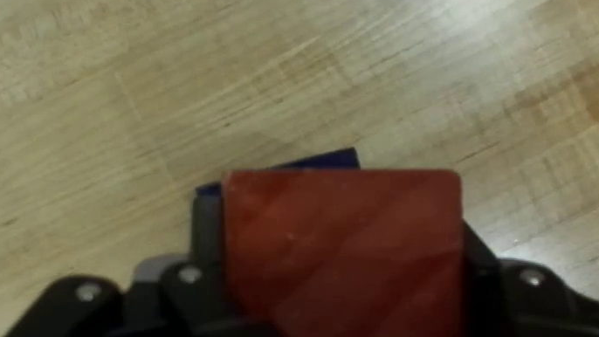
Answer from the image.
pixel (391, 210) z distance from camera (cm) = 13.4
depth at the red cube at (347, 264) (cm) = 13.2
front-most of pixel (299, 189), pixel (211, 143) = pixel (299, 189)
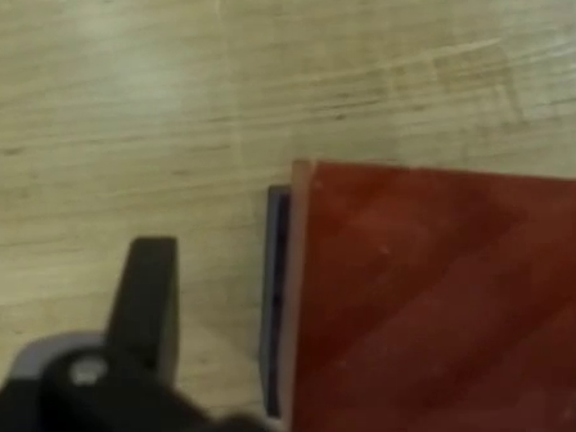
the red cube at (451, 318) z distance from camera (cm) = 16.2
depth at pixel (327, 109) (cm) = 25.7
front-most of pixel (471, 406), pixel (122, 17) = pixel (471, 406)
